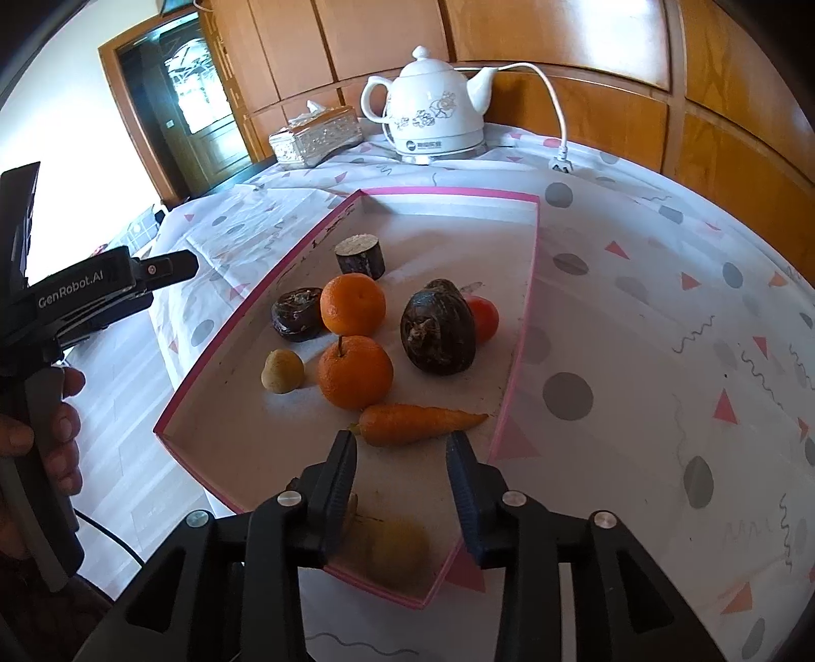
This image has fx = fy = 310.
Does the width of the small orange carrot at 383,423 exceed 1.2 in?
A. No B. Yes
A
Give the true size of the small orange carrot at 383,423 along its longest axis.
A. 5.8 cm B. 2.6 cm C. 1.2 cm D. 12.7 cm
A
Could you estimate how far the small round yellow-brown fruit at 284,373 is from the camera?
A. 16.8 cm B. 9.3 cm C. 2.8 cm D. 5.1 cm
A
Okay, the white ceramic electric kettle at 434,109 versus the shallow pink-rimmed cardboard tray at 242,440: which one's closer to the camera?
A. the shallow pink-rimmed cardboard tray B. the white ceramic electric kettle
A
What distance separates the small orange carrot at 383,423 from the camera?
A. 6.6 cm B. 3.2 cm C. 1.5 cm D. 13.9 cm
D
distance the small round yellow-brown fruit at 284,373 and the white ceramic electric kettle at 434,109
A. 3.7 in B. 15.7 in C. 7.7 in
B
